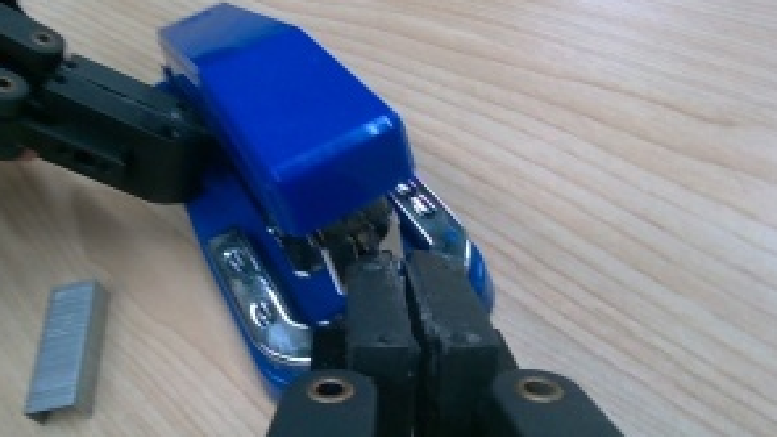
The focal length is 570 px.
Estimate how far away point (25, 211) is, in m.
0.18
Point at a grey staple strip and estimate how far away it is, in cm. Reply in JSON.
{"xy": [67, 367], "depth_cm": 13.6}
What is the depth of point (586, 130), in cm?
16.3
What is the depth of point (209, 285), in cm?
15.3
